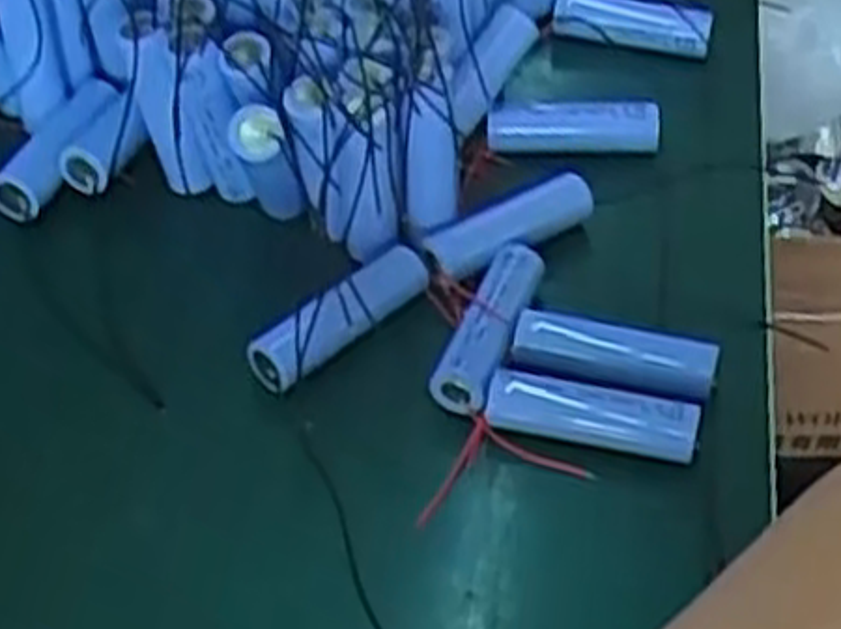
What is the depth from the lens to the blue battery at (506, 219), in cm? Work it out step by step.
Edge pixels: (434, 263), (591, 190)
True size across the line of sight: about 6.0 cm
Size in the image = sqrt((591 - 434)^2 + (263 - 190)^2) = 173 px
Focal length: about 1420 px
Depth = focal length * true size / size in the image = 1420 * 6.0 / 173 = 49.2 cm
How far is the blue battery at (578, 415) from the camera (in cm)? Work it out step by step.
Edge pixels: (486, 395), (698, 436)
True size across the line of sight: about 6.7 cm
Size in the image = sqrt((698 - 486)^2 + (436 - 395)^2) = 216 px
Depth = focal length * true size / size in the image = 1420 * 6.7 / 216 = 44.0 cm
